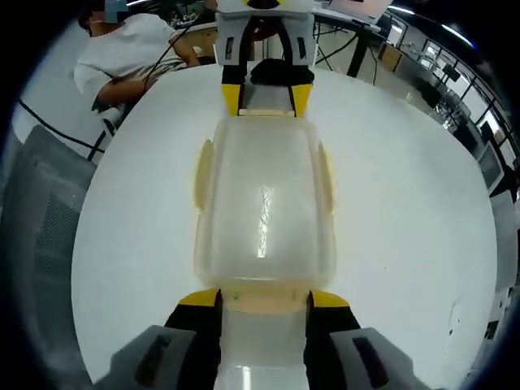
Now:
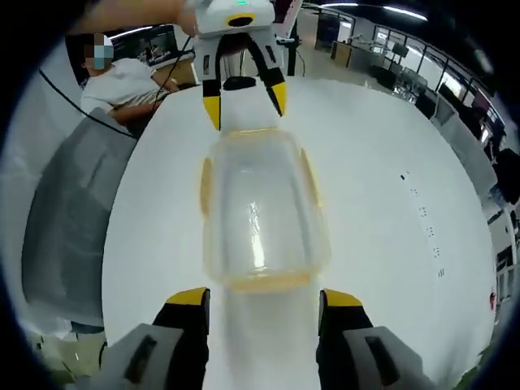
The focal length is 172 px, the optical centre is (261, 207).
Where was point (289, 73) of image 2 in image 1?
[352, 70]
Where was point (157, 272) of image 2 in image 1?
out of view
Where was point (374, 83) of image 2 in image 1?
[418, 96]
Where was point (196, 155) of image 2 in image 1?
[162, 287]
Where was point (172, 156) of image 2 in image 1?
[124, 260]
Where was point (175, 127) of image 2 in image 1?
[139, 167]
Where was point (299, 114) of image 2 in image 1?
[392, 202]
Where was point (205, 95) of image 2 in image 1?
moved
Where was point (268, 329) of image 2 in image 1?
out of view
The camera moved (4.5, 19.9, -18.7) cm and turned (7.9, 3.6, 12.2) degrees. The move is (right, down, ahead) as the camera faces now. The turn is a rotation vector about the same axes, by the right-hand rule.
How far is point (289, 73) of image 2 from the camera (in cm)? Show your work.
Same point in image 1: (352, 70)
Lens distortion: too large to triangulate
Estimated depth ≈ 64.4 cm
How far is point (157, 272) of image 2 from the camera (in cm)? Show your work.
Same point in image 1: out of view, so can't triangulate
Estimated depth ≈ 19.3 cm
